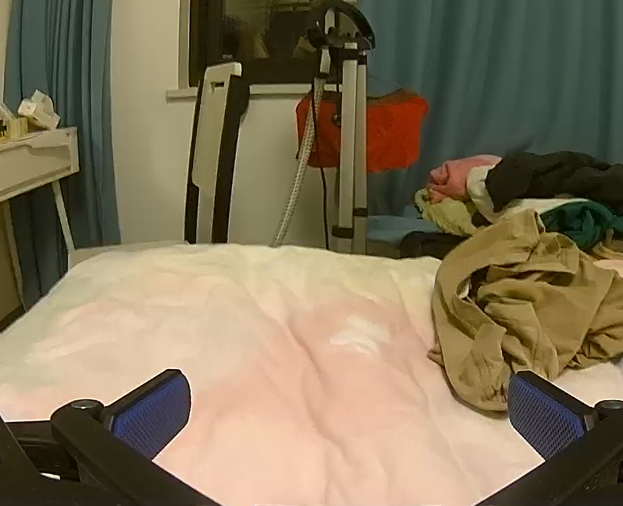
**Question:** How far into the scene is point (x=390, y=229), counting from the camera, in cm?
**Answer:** Close to 139.6 cm.

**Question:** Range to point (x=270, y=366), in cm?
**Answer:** The depth is 44.6 cm.

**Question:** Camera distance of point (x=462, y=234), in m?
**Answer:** About 1.300 m.

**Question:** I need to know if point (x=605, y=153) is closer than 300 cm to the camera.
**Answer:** Yep.

